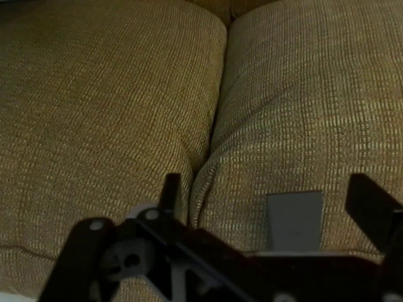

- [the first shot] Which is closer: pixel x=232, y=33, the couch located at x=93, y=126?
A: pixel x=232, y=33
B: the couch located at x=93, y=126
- B
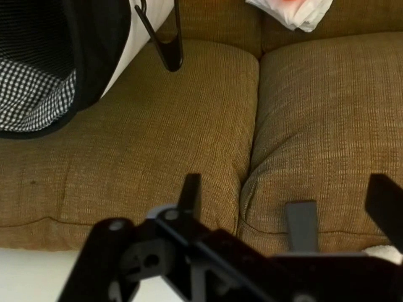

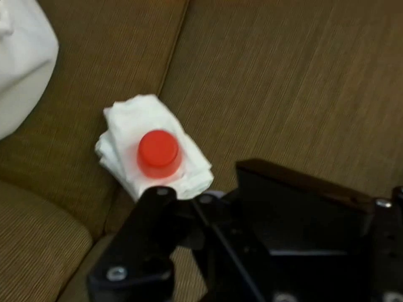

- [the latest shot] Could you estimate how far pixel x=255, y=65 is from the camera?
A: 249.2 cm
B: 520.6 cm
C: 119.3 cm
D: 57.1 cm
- D
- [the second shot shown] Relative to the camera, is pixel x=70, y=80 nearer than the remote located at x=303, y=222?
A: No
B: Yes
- B
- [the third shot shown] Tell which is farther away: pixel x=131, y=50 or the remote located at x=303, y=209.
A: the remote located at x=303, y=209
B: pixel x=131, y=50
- B
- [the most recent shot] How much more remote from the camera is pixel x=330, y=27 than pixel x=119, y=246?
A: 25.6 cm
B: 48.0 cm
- B
